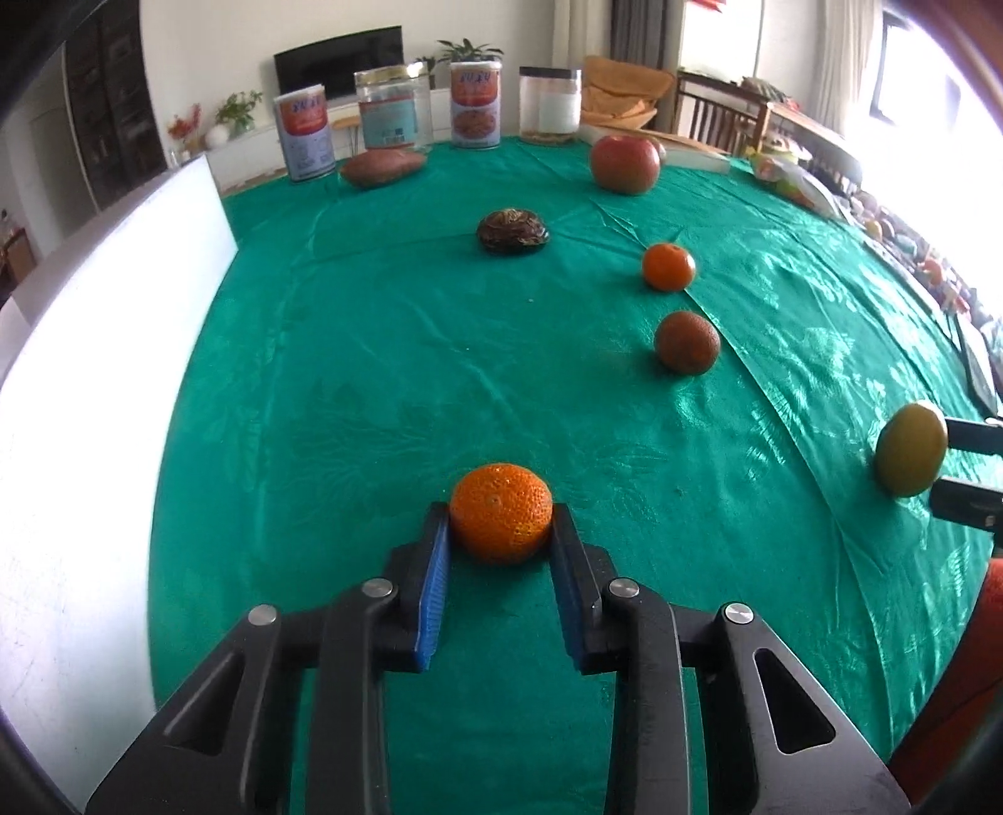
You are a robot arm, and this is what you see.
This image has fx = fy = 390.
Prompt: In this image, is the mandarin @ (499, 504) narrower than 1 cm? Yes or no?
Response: no

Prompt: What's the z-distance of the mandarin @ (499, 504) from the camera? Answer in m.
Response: 0.109 m

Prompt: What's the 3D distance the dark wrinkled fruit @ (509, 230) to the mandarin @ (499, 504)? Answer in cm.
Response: 17.9 cm

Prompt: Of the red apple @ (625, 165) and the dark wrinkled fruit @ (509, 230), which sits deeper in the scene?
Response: the red apple

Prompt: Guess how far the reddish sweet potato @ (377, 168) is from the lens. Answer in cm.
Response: 30.3 cm

